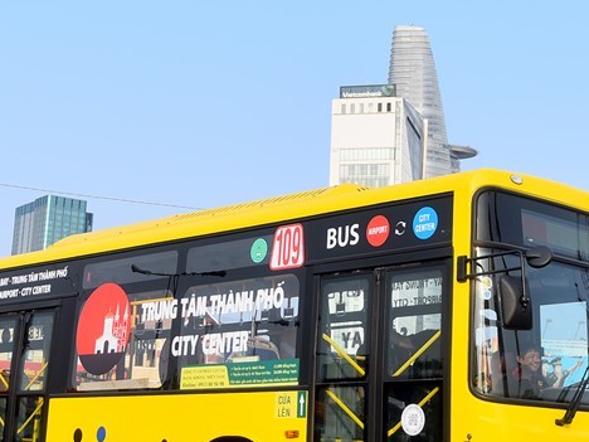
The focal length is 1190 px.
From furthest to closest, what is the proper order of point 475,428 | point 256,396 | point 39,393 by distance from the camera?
point 39,393 → point 256,396 → point 475,428

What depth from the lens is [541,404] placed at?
8.86 meters

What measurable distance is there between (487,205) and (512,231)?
0.28 m

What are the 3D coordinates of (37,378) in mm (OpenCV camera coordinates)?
(-2741, 1684, 12445)

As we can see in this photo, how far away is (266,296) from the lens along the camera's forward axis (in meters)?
10.3

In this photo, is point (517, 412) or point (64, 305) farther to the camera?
point (64, 305)

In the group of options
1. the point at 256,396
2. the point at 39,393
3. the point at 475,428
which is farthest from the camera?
the point at 39,393

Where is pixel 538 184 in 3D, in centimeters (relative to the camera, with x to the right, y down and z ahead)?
(191, -28, 964)

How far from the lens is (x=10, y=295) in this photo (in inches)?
519

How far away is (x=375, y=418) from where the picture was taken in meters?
9.15

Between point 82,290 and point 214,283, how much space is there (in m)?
2.05

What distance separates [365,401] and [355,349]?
1.45ft

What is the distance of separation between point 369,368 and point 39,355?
4.61 m

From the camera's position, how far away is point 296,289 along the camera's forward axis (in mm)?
10135

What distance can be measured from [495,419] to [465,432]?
23cm

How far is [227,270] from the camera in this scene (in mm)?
10751

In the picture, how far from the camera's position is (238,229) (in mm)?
10885

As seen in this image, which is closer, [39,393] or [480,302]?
[480,302]

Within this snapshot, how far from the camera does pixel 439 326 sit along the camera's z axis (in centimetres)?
895

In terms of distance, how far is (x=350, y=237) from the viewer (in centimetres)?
990

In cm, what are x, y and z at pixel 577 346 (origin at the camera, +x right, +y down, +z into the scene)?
(214, 96, 932)

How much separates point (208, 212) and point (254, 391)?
8.45 ft

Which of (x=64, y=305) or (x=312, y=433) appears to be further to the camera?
(x=64, y=305)
